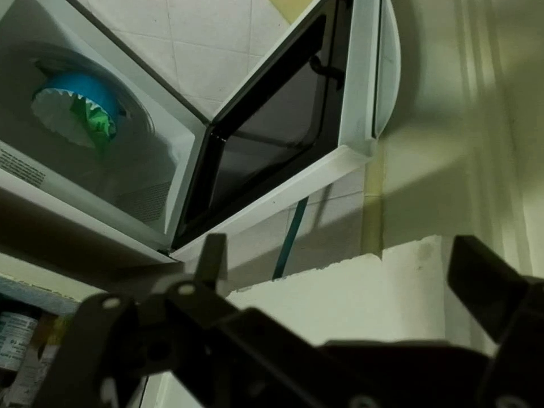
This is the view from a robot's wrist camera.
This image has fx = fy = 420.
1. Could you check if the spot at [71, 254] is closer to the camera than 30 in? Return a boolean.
true
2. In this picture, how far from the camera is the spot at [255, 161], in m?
0.562 m
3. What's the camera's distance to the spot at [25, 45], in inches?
21.7 in
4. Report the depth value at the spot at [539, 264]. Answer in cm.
44.1 cm
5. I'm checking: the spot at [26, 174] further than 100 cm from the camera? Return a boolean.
false
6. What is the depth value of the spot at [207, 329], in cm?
9.5 cm
